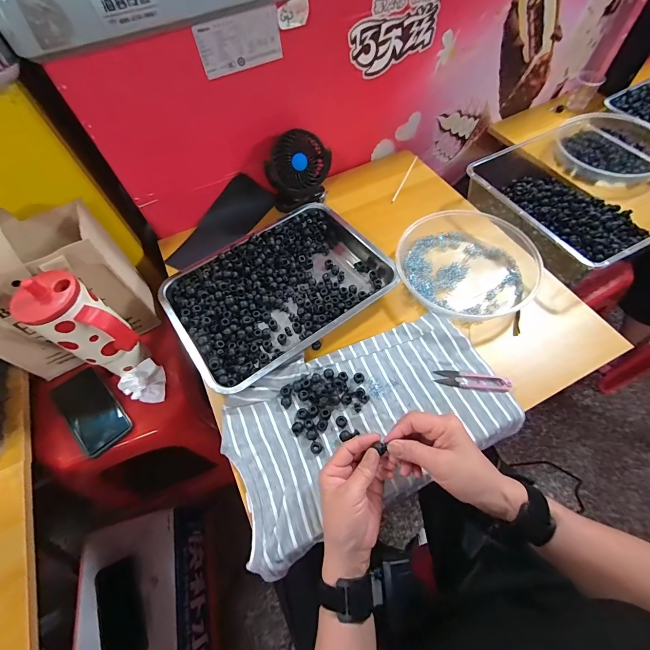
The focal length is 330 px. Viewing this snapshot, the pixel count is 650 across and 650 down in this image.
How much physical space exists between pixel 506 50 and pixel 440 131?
7.31 inches

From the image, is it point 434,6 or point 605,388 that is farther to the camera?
point 605,388

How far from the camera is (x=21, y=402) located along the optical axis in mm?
560

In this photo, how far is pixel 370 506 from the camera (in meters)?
0.39

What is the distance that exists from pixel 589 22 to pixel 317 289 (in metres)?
0.91

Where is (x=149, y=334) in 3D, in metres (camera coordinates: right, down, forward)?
(-0.334, 0.017, 0.635)

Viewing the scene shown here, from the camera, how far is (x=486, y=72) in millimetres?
736

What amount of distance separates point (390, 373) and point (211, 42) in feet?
1.77

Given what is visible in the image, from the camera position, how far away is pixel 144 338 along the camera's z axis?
2.061 ft

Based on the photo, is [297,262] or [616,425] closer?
[297,262]

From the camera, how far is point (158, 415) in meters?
0.60

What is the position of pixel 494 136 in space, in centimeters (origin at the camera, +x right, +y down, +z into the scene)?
(43.7, -48.6, 86.1)

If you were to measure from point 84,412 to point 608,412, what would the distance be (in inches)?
52.53

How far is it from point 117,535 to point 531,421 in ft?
3.52

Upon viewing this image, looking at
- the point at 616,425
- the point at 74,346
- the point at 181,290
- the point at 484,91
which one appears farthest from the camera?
the point at 616,425

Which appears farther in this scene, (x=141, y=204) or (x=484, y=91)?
(x=484, y=91)

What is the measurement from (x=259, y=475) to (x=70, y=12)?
602 mm

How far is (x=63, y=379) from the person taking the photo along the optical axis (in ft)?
2.12

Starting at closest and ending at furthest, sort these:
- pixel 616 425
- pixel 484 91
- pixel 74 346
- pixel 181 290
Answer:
pixel 74 346 → pixel 181 290 → pixel 484 91 → pixel 616 425

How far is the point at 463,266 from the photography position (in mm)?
580

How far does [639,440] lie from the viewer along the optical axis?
0.92m

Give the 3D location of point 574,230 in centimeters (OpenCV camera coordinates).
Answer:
(47.3, -17.8, 63.1)

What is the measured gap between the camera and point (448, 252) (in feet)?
1.97
